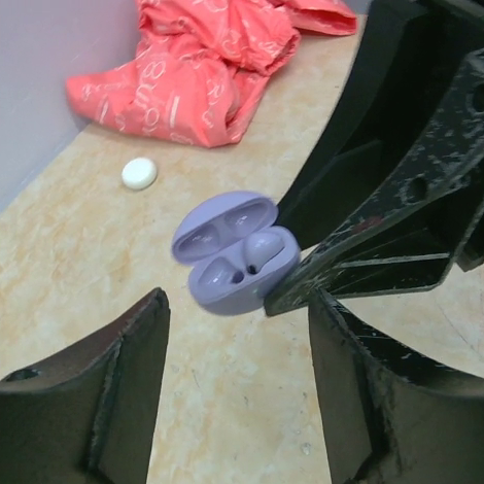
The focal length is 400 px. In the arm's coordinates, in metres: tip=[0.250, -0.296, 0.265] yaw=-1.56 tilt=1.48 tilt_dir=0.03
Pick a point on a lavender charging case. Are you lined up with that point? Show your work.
Lavender charging case: pixel (207, 242)
Spot straight below the gripper: (317, 429)
Gap right in the image ≈ -0.013 m
Gap up in the image ≈ 0.027 m
Image right, in the arm's axes = (cos(yaw), sin(yaw)) = (cos(-1.56), sin(-1.56)) = (0.011, -1.000)
Image up, in the arm's axes = (-sin(yaw), cos(yaw)) = (1.000, 0.011)
Move = gap right * image right + gap up * image up = -0.013 * (0.011, -1.000) + 0.027 * (1.000, 0.011) = (0.027, 0.013) m
Goal = tip + move = (0.250, -0.296) + (0.027, 0.013) = (0.277, -0.283) m
Length of the move = sqrt(0.027^2 + 0.013^2) = 0.030 m
Lined up (within 0.02 m)? 0.030 >= 0.02, so no
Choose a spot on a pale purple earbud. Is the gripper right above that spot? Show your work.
Pale purple earbud: pixel (263, 246)
Spot straight below the gripper: (317, 429)
Gap right in the image ≈ 0.010 m, after correcting for the viewing angle (in raw pixels, the point is left of the landing spot)
Gap up in the image ≈ 0.022 m
Image right, in the arm's axes = (cos(yaw), sin(yaw)) = (cos(-1.56), sin(-1.56)) = (0.011, -1.000)
Image up, in the arm's axes = (-sin(yaw), cos(yaw)) = (1.000, 0.011)
Move = gap right * image right + gap up * image up = 0.010 * (0.011, -1.000) + 0.022 * (1.000, 0.011) = (0.022, -0.010) m
Goal = tip + move = (0.250, -0.296) + (0.022, -0.010) = (0.272, -0.306) m
Length of the move = sqrt(0.022^2 + (-0.010)^2) = 0.024 m
Lined up (within 0.02 m)? 0.024 >= 0.02, so no
